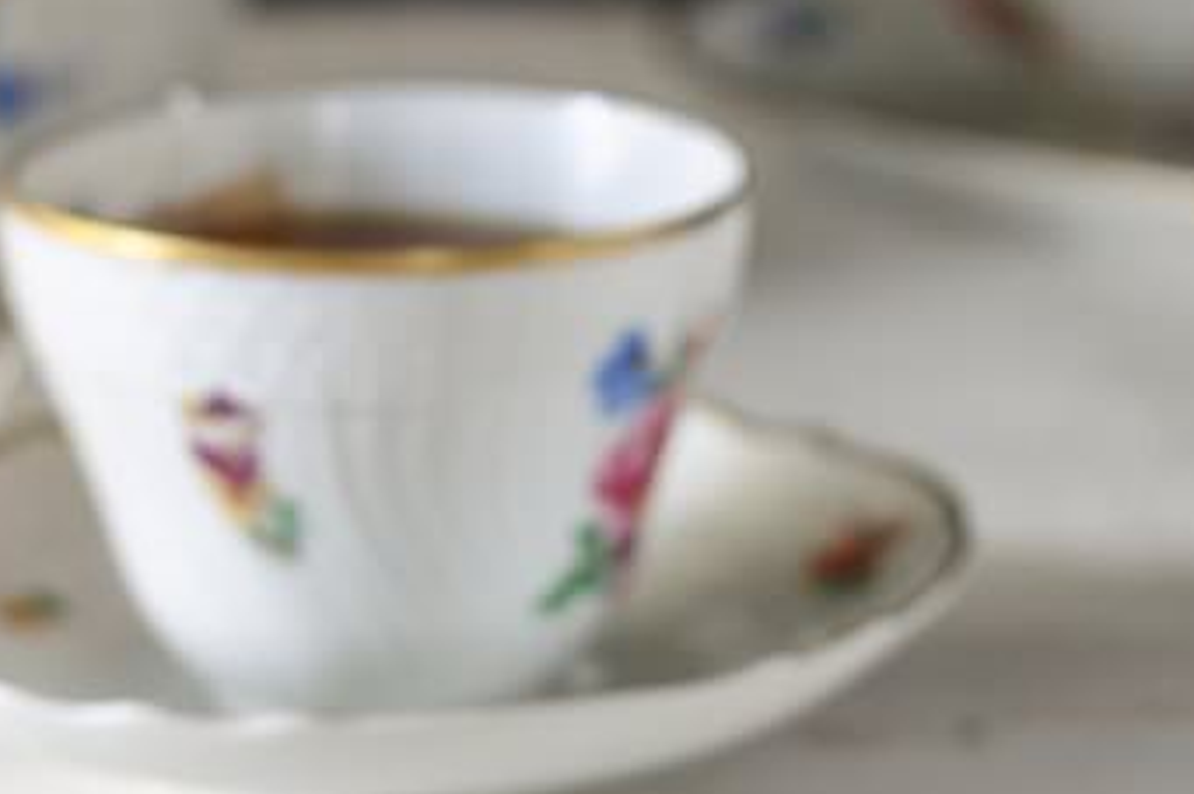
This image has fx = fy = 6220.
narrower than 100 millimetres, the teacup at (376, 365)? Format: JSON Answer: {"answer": true}
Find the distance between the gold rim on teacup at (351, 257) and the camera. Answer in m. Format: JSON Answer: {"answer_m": 0.748}
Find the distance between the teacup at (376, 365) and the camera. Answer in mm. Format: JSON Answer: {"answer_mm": 753}
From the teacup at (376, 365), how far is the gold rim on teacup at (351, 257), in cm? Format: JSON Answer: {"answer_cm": 1.4}
